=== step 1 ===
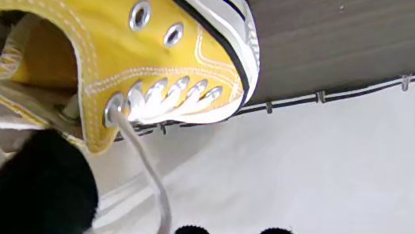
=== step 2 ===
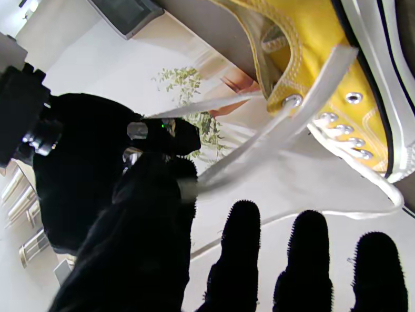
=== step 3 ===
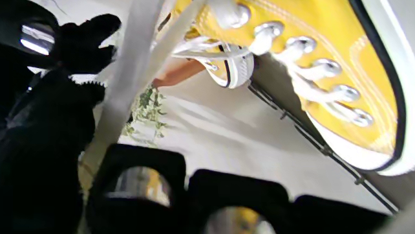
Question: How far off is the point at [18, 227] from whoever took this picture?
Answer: ~5.6cm

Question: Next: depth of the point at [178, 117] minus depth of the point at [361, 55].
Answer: ~38.6cm

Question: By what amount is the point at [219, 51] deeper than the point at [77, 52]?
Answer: ~20.8cm

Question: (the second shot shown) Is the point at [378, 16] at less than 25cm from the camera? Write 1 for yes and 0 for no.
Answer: 1

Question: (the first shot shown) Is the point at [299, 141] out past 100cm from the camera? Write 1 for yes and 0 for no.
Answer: 0

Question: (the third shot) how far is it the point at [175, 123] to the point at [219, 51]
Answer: ~18.3cm

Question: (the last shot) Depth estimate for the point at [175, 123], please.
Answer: ~53.2cm

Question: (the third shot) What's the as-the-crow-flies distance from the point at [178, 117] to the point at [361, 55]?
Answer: ~40.0cm

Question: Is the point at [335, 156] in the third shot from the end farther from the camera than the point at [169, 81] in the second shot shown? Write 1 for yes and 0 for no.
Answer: 0

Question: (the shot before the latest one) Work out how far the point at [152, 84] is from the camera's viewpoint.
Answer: ~67.5cm

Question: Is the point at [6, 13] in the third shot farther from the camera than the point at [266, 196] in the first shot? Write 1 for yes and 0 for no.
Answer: 0

